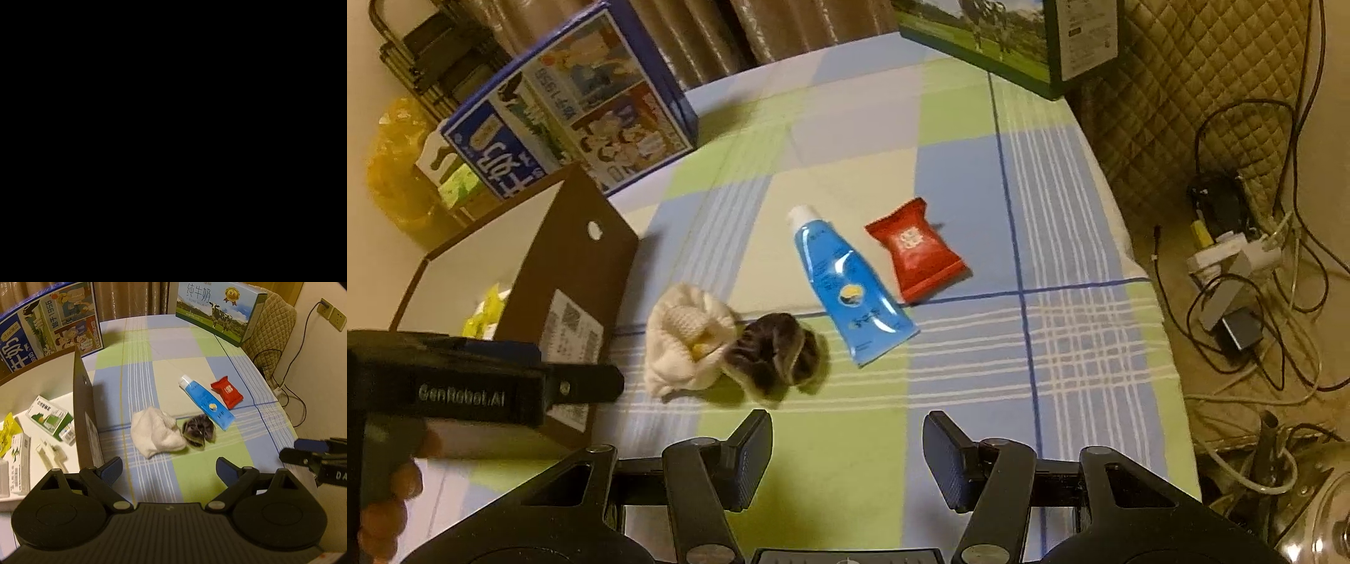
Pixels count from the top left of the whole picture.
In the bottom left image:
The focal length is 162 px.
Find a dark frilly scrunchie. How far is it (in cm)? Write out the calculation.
Pixel: (198, 431)
Edge pixels: (190, 418), (205, 440)
Span in pixels = √((205 - 190)² + (440 - 418)²) = 27 px
Actual span ≈ 4.8 cm
Distance from the camera = focal length · actual span / span in pixels = 162 · 4.8 / 27 = 28.8 cm
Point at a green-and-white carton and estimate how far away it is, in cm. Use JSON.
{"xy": [49, 416], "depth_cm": 25.7}
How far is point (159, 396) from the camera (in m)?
0.34
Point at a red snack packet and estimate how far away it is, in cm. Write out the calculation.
Pixel: (227, 392)
Edge pixels: (218, 380), (237, 404)
Span in pixels = √((237 - 218)² + (404 - 380)²) = 31 px
Actual span ≈ 6.7 cm
Distance from the camera = focal length · actual span / span in pixels = 162 · 6.7 / 31 = 35.0 cm
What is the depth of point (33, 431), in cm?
26.8
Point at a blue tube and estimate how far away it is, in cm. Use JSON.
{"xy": [206, 402], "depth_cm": 32.8}
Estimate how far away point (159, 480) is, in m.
0.25
